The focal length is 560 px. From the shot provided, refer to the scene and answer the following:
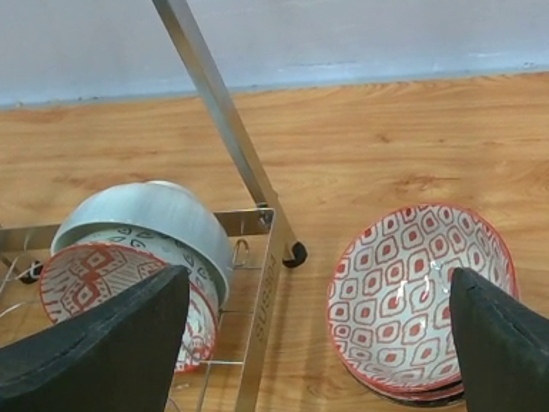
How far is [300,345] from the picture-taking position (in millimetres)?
420

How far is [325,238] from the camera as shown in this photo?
47.9 centimetres

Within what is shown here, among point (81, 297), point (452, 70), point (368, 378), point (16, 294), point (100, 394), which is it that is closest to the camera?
point (100, 394)

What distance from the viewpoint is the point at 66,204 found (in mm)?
616

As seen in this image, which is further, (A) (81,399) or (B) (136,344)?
(B) (136,344)

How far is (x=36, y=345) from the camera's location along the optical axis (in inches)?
3.77

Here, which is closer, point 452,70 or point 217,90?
point 217,90

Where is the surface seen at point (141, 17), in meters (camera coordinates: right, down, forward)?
(-0.149, -0.214, 0.652)

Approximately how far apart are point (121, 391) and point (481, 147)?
452mm

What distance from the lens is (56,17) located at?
0.68m

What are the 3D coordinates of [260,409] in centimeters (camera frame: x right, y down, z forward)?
(-0.9, 14.5, 39.8)

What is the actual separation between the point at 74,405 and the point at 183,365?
32.0 cm

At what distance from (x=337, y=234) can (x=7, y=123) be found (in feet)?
1.66

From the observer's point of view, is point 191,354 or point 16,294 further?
point 16,294

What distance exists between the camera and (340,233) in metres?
0.48

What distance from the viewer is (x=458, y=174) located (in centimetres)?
48.2

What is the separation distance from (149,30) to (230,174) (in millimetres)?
220

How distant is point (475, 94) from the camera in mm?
541

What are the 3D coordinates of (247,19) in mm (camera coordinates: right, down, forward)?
(-28, -205, 616)

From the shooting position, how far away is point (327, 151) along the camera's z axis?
1.810 ft

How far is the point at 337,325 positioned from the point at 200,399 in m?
0.13

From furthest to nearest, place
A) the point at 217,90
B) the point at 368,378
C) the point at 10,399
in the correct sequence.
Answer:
the point at 217,90 > the point at 368,378 > the point at 10,399

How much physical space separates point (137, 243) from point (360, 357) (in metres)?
0.15
